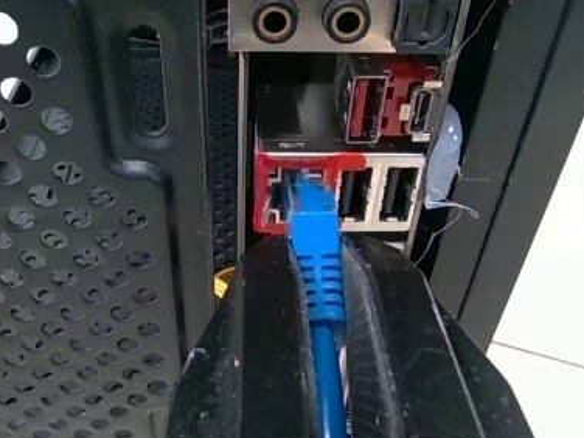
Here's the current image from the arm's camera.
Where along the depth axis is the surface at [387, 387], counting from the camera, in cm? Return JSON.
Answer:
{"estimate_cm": 6.4}
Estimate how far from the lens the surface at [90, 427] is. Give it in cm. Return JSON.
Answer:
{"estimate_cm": 15.7}
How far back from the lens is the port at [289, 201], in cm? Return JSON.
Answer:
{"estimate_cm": 10.4}
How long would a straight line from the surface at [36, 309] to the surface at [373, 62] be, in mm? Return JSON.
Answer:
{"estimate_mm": 88}
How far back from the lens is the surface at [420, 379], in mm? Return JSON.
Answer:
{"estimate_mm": 64}
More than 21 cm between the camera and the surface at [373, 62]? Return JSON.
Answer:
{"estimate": false}
